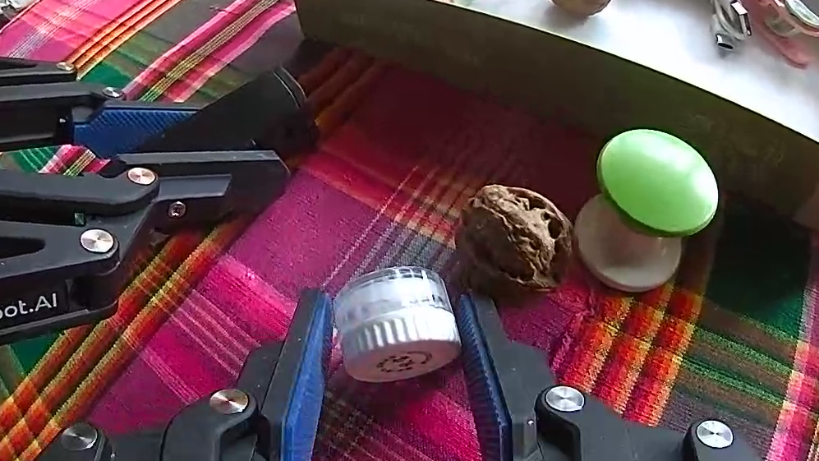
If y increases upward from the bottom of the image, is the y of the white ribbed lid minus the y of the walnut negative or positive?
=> Negative.
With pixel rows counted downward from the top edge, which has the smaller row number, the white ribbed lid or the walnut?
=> The walnut.
